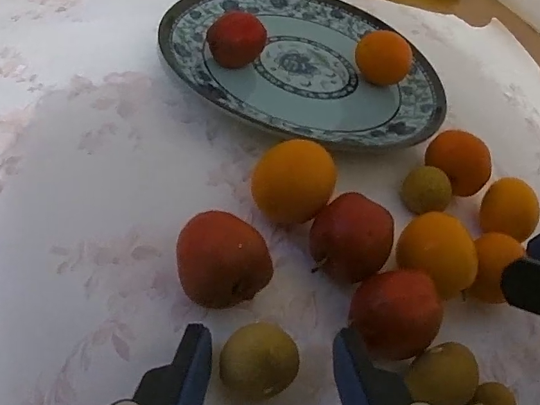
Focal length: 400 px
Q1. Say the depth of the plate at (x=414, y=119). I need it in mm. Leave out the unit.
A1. 208

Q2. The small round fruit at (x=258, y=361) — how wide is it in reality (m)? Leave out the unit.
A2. 0.025

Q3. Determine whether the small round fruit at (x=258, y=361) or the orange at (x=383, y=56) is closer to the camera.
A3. small round fruit

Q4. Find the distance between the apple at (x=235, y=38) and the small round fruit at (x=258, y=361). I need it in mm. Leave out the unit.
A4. 159

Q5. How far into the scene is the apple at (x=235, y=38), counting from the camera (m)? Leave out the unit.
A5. 0.187

